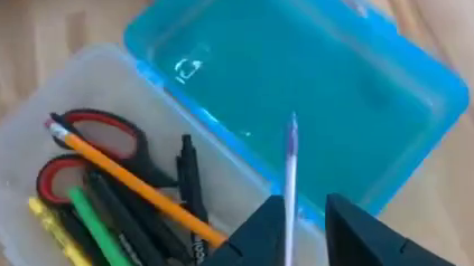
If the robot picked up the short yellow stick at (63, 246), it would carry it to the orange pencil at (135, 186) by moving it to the right in the frame.
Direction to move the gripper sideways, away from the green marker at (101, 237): right.
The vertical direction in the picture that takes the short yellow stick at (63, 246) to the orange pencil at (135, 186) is up.
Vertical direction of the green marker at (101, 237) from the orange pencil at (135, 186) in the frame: down
